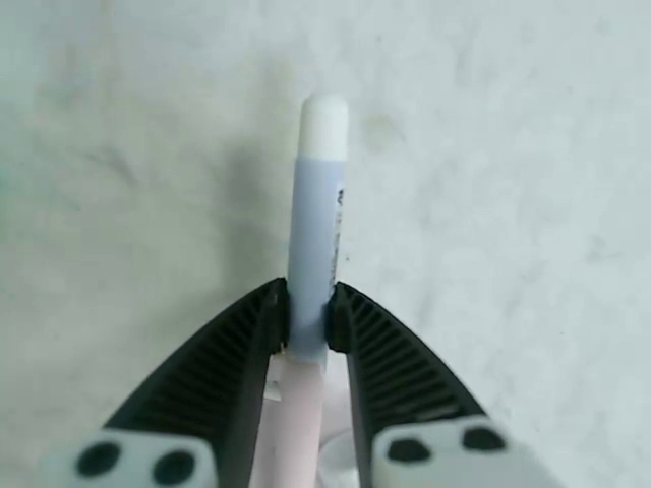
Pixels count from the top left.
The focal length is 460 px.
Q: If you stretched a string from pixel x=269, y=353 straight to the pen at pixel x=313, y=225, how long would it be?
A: A string stretched from pixel x=269, y=353 to the pen at pixel x=313, y=225 would measure 36 mm.
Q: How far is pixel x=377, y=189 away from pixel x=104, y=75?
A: The estimated distance from pixel x=104, y=75 to pixel x=377, y=189 is 92 mm.
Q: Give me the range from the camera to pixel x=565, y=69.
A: The camera sees pixel x=565, y=69 at a depth of 159 mm.
